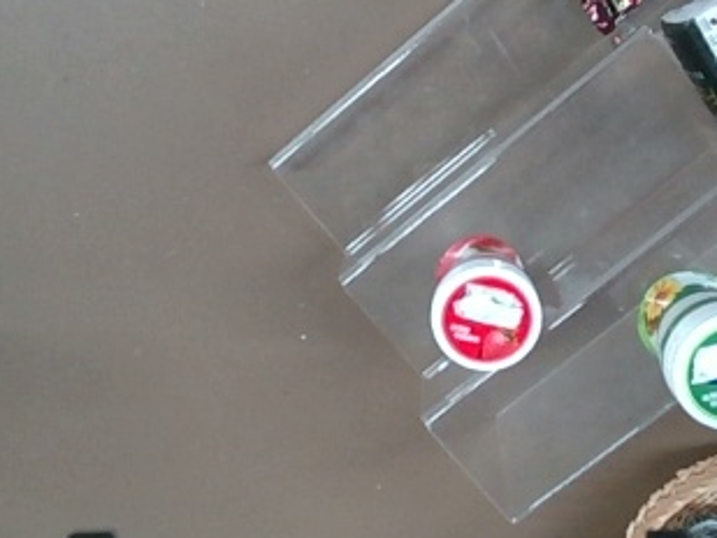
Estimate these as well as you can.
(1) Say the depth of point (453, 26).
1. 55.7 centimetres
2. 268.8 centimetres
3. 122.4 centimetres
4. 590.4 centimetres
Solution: 1. 55.7 centimetres
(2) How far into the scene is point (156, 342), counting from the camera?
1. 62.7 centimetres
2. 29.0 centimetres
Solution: 1. 62.7 centimetres
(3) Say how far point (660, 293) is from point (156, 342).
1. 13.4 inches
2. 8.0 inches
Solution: 1. 13.4 inches
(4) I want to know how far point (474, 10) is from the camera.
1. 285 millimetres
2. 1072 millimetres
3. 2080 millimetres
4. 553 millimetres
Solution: 4. 553 millimetres
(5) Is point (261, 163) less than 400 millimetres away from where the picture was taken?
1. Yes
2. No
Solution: 2. No
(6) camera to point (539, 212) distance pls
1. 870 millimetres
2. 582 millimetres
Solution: 2. 582 millimetres
